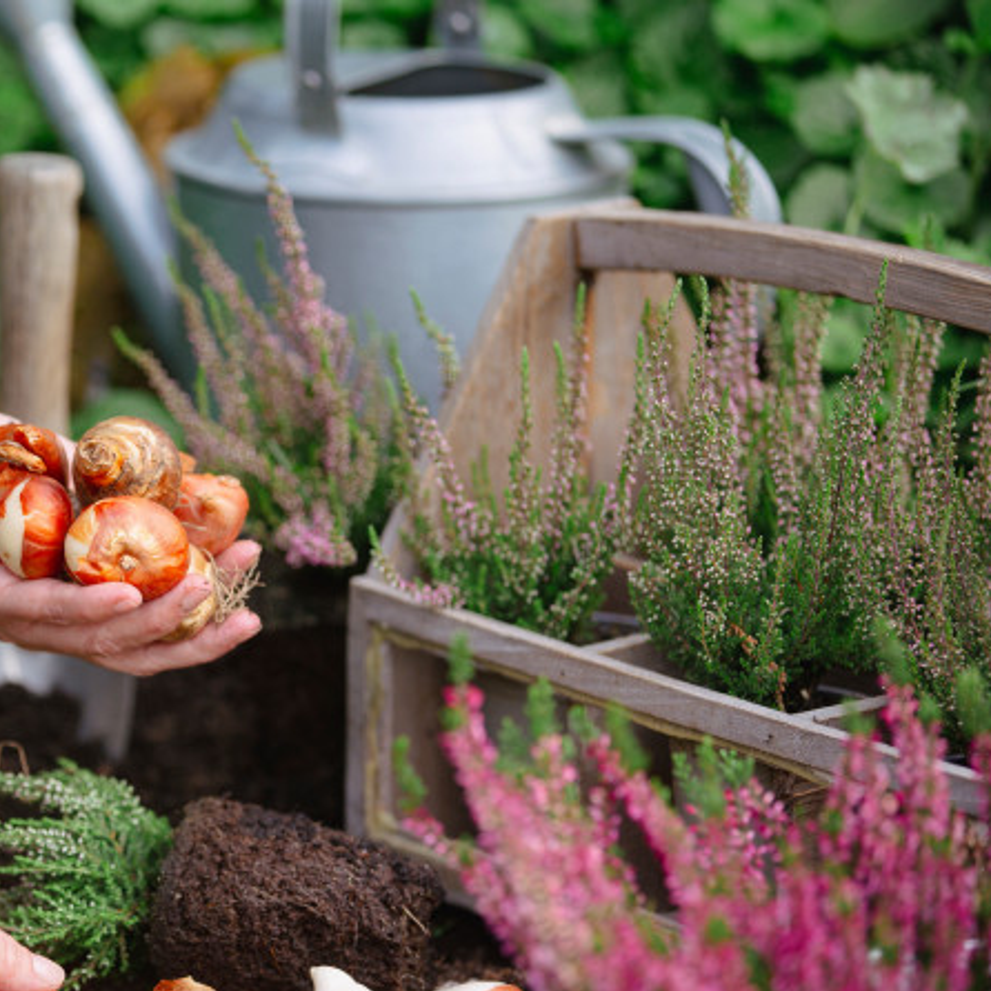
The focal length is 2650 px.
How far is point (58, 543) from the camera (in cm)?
99.9
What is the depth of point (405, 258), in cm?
131.4
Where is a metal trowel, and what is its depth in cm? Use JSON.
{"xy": [34, 403], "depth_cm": 137.6}
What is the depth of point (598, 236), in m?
1.125
